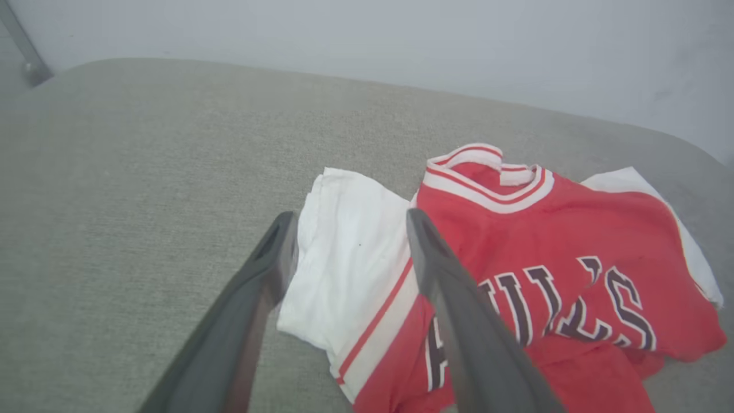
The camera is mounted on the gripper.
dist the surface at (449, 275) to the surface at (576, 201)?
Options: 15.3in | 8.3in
8.3in

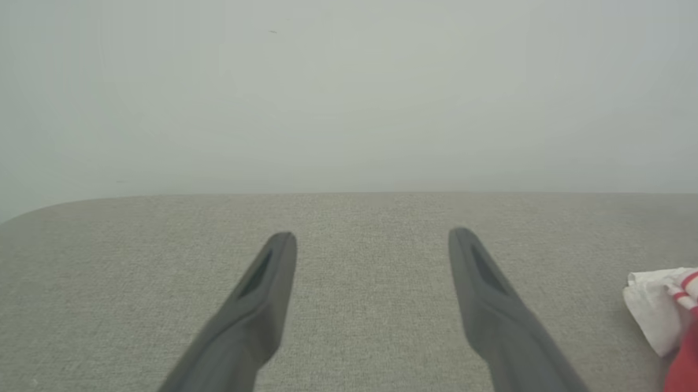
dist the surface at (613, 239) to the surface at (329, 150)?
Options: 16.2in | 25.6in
16.2in

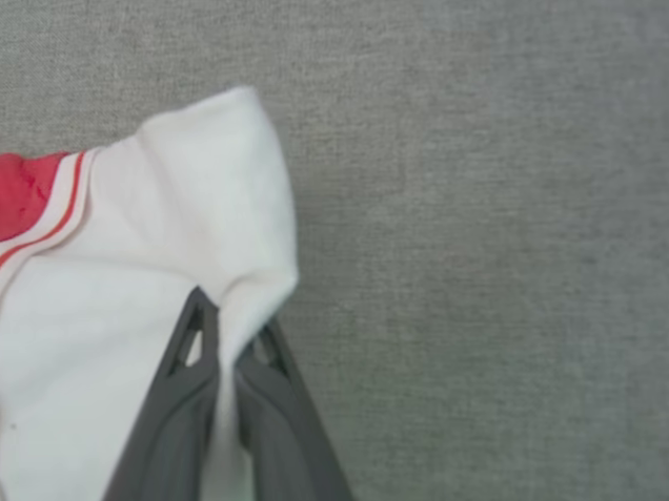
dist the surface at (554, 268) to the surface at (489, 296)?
0.7in.

